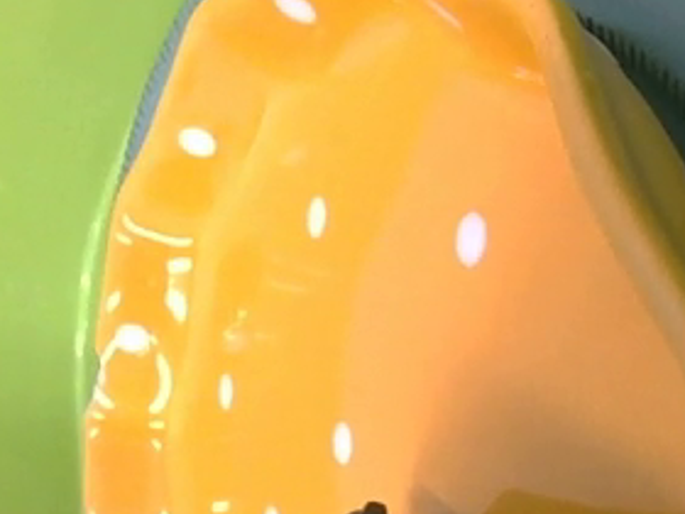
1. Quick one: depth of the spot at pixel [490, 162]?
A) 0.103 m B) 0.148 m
B
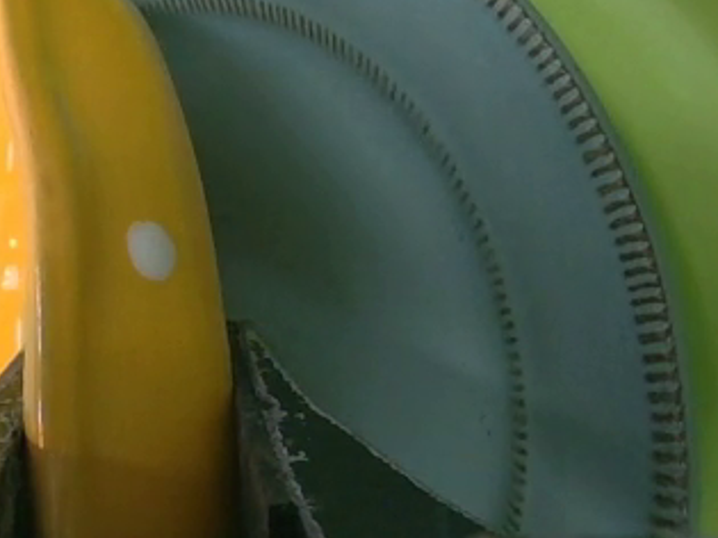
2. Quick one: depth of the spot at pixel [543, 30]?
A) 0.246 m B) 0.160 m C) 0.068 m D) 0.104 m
B
